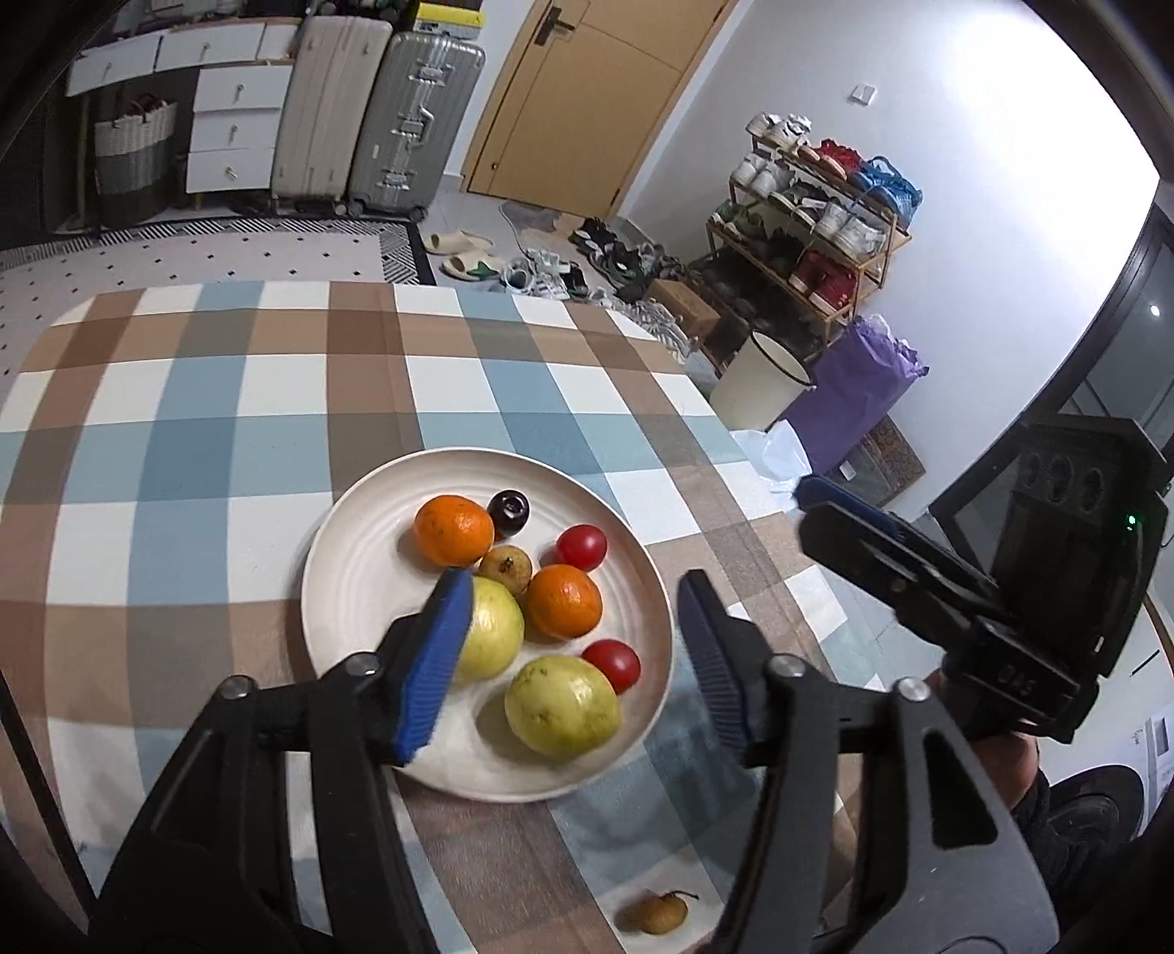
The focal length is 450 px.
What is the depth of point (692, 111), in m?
2.45
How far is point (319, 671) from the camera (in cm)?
18.8
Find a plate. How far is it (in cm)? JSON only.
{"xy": [344, 579], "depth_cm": 24.8}
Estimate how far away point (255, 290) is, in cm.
38.2
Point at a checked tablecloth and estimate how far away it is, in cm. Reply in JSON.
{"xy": [219, 439], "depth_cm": 27.0}
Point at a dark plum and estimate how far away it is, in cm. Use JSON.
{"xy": [509, 511], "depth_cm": 30.8}
